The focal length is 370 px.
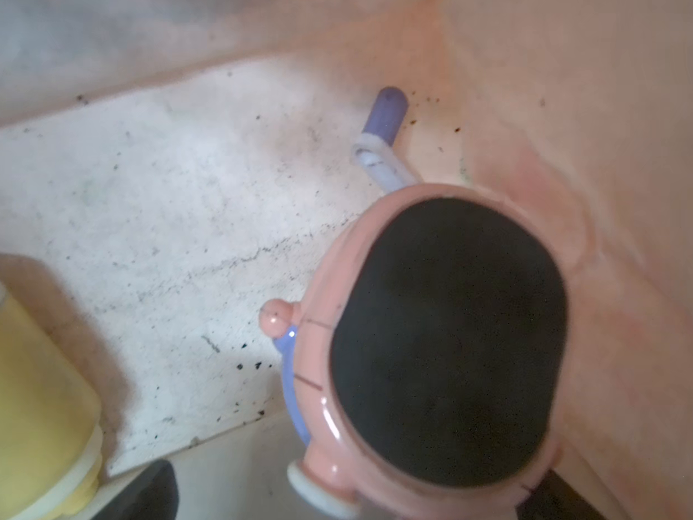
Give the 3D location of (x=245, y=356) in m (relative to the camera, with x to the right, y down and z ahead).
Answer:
(-0.044, 0.040, 0.162)

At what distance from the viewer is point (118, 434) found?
0.153 metres

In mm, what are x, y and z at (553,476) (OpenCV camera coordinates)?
(47, 46, 83)

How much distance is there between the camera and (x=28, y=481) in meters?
0.112

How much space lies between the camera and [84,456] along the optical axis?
0.414ft

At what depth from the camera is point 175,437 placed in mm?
158

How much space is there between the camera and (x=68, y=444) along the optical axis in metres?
0.121

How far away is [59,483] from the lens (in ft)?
0.389

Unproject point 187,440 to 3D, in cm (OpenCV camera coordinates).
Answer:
(-6.9, 7.3, 15.8)

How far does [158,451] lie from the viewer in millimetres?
157

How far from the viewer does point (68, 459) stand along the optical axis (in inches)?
4.76

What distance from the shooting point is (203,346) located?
159 mm
